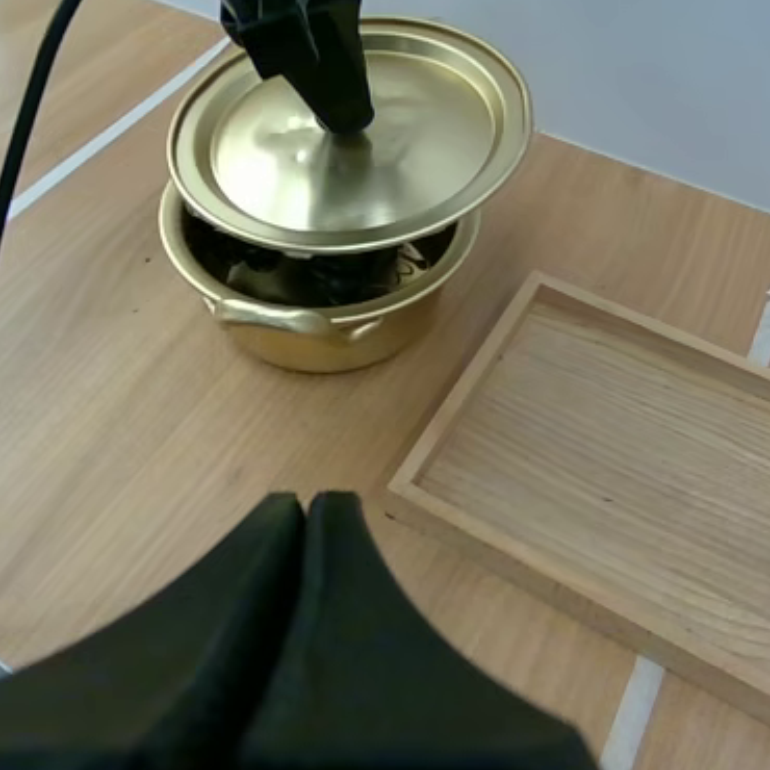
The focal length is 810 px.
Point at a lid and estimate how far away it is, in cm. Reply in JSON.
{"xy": [259, 169], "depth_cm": 37.2}
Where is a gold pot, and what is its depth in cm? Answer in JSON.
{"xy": [319, 340], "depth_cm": 38.5}
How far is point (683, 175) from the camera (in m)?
0.539
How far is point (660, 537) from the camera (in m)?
0.367
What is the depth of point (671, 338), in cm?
42.4
